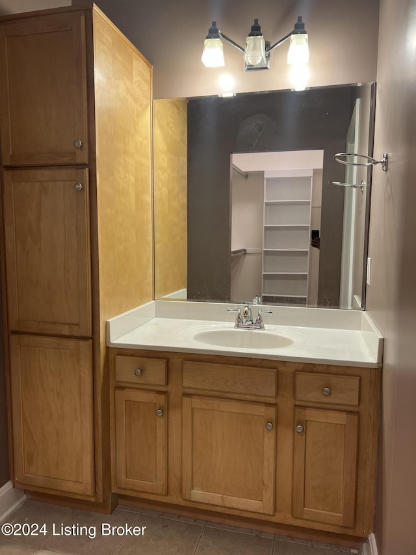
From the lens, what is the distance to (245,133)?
2.08 m

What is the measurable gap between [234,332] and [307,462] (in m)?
0.66

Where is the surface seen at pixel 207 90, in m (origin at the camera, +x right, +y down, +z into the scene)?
(0.00, -0.98, 2.11)

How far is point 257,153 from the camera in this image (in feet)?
6.77

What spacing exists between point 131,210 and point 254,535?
5.20 feet

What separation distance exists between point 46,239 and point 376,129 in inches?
60.9

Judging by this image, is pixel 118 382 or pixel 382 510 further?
pixel 118 382

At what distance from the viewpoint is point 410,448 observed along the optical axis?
105 cm

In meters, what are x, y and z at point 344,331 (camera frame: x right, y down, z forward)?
(0.67, 0.27, 1.97)

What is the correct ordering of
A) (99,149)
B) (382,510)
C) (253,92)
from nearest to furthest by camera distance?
1. (382,510)
2. (99,149)
3. (253,92)

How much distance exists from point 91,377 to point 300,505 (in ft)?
3.36

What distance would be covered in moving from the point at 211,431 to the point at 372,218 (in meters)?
1.21

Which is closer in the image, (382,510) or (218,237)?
(382,510)

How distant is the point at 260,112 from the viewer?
2.04 metres

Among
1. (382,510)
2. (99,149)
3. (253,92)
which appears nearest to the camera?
(382,510)

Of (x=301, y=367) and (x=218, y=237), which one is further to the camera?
(x=218, y=237)

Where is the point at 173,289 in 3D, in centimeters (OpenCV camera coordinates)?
(-19, 7, 226)

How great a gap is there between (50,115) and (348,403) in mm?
1680

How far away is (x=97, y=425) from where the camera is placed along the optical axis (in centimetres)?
177

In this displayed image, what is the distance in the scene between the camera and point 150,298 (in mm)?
2234

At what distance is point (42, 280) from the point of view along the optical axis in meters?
1.76

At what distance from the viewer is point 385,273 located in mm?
1484

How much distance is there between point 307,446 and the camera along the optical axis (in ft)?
5.27
